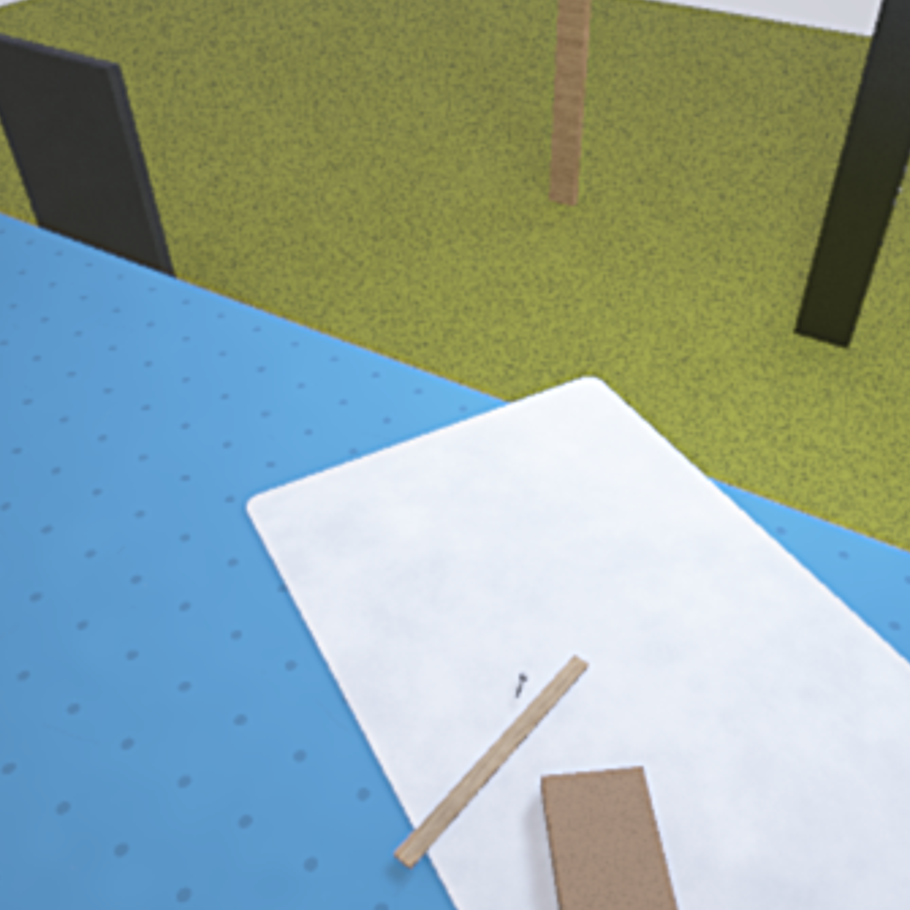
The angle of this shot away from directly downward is 48°.
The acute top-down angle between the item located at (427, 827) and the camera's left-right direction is 49°.
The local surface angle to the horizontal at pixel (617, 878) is 0°.
